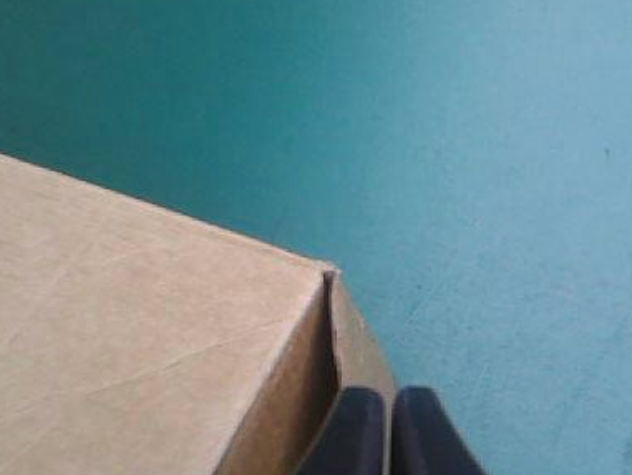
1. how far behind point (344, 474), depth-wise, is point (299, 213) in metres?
0.32 m
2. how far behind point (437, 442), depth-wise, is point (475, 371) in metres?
0.28 m
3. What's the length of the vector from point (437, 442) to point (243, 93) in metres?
0.36 m
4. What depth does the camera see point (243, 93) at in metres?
0.44 m
